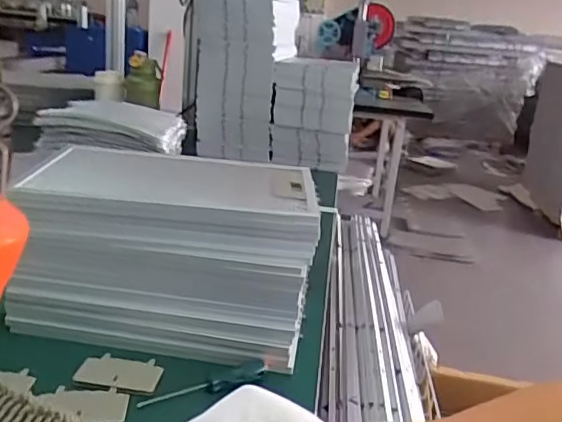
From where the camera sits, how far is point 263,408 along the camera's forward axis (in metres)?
0.255

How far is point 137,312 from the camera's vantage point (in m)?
0.628

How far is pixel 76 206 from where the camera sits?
1.945 ft

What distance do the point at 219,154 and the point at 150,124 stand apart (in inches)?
8.22

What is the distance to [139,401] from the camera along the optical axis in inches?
21.98

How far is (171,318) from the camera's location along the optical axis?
2.044ft

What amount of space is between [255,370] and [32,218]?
29.4cm

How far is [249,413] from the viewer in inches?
9.94

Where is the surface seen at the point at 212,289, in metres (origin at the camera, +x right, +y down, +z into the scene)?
(-0.076, 0.086, 0.608)

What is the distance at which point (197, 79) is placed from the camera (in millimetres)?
1388

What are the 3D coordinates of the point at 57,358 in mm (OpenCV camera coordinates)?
(-266, 176, 659)

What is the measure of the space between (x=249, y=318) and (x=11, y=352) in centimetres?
29.4

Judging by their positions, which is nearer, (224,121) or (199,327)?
(199,327)

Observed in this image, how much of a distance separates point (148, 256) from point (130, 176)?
0.811ft

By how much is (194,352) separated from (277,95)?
3.017 feet

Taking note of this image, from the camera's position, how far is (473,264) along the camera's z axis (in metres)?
2.804

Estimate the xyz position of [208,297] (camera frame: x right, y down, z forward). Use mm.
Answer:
(-80, 95, 613)

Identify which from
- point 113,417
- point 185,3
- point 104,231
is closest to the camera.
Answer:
point 113,417

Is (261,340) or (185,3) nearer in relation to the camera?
(261,340)

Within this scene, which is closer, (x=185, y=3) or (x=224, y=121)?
(x=185, y=3)

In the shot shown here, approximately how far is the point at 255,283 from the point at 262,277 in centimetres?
1.1

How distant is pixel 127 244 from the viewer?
0.607 meters

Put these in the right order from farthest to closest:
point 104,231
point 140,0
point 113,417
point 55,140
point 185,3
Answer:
point 140,0 > point 55,140 > point 185,3 > point 104,231 > point 113,417
